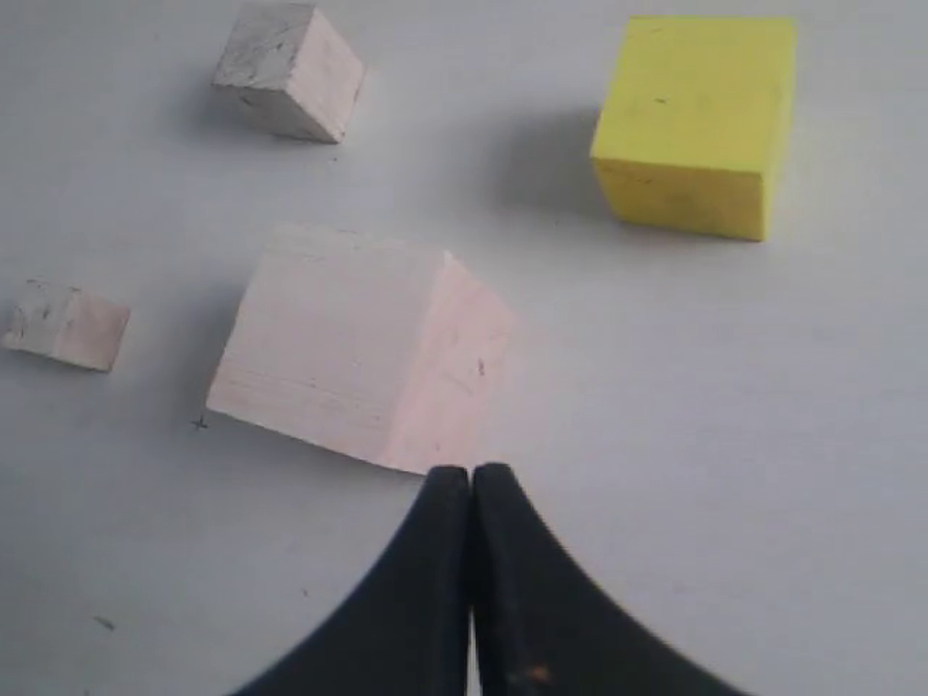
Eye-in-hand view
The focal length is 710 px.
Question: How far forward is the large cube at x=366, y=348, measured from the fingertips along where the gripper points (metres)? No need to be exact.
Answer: 0.14

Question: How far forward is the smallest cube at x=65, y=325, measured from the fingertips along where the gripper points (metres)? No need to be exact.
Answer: 0.25

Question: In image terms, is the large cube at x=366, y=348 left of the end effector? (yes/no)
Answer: Yes

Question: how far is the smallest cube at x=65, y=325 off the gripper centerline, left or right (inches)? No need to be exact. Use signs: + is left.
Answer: +8

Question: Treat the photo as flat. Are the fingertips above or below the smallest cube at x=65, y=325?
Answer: Below

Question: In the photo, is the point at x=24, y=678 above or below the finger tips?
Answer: Below

